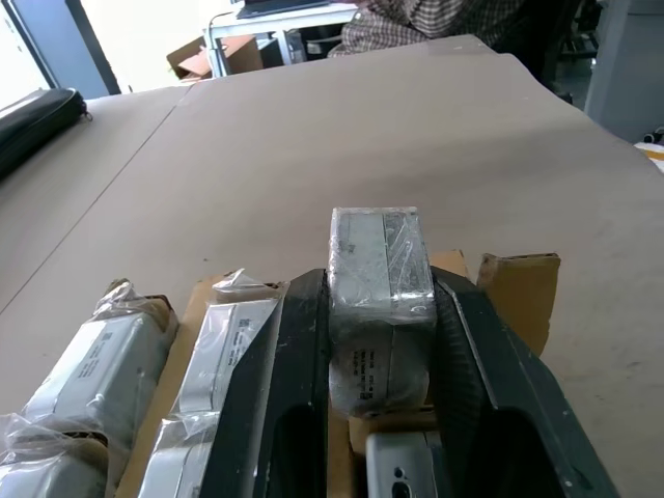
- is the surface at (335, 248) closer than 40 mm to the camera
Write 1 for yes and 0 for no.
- 0
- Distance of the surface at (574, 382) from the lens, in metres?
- The camera is 0.139 m from the surface at (574, 382).
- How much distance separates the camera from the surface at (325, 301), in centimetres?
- The surface at (325, 301) sits about 8.2 cm away.
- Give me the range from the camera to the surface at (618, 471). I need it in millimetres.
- 116 mm.
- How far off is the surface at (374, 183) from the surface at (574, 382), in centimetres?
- About 16.7 cm, straight-line.
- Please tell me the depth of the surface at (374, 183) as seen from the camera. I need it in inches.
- It's about 10.6 in away.
